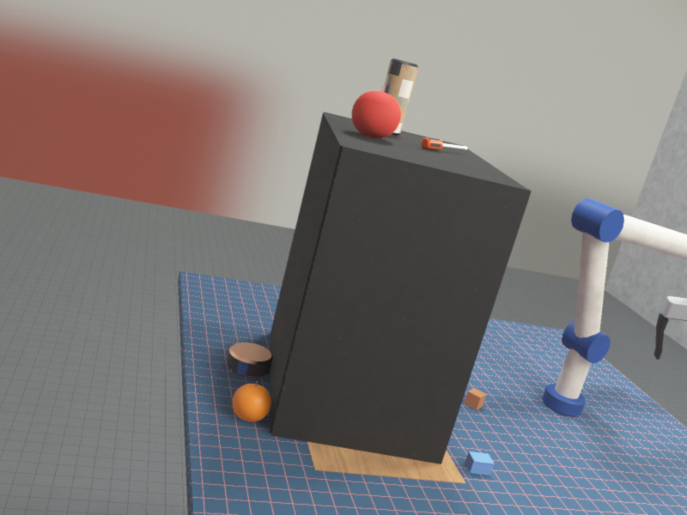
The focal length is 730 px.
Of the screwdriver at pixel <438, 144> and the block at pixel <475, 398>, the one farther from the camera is the block.
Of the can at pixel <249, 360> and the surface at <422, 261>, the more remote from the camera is the can at pixel <249, 360>.
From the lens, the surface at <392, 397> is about 1.19 m away.
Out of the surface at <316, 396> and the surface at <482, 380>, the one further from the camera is the surface at <482, 380>.
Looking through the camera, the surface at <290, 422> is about 1.19 m away.
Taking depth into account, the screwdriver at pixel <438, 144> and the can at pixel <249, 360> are 0.52 m apart.
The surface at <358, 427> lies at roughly 1.21 m from the camera.
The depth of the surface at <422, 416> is 1.21 m.
